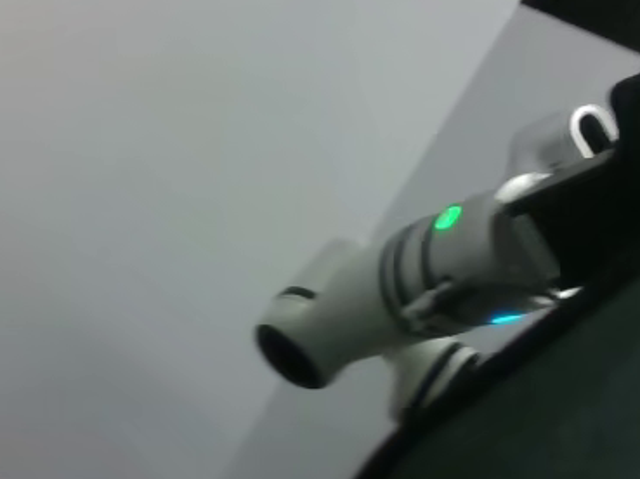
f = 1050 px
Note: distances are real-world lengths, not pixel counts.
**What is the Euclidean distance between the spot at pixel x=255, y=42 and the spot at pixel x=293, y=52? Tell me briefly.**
approx 32 millimeters

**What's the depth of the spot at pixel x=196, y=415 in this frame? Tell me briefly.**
About 800 millimeters from the camera.

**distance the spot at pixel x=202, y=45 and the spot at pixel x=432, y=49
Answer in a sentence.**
The distance is about 191 millimeters.

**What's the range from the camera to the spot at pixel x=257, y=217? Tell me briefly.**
Close to 839 millimeters.

